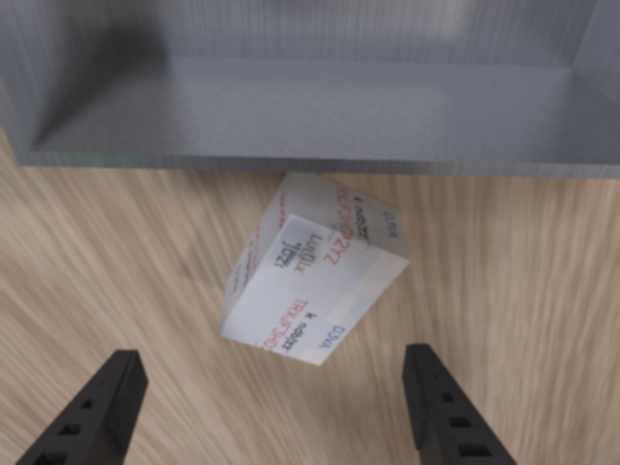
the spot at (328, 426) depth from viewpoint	10.6 in
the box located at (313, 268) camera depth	6.0 in
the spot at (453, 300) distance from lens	8.1 in
